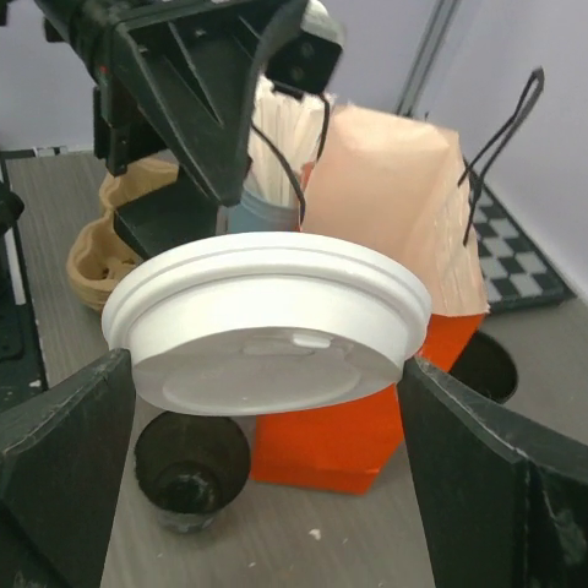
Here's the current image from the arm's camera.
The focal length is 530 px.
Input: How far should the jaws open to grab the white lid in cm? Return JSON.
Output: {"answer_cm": 8.3}
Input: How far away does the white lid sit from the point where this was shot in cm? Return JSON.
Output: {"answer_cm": 11.9}
